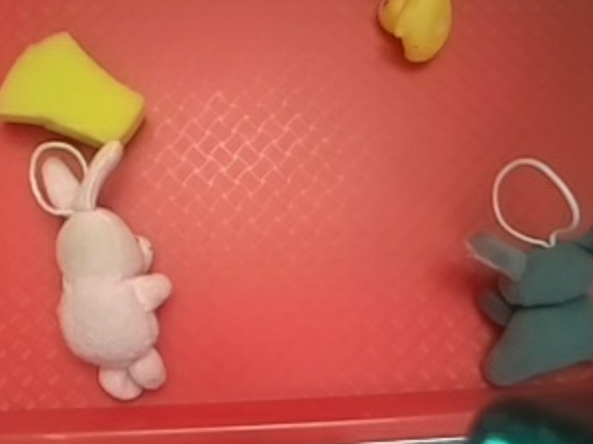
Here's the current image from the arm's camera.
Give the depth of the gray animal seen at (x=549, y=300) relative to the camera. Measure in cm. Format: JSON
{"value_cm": 27.5}
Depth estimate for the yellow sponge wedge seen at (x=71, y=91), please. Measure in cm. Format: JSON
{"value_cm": 27.0}
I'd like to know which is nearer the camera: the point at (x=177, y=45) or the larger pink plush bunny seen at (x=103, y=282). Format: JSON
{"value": "larger pink plush bunny seen at (x=103, y=282)"}
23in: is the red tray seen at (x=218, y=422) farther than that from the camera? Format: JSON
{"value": false}
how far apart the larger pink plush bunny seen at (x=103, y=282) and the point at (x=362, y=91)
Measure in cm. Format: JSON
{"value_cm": 14.6}
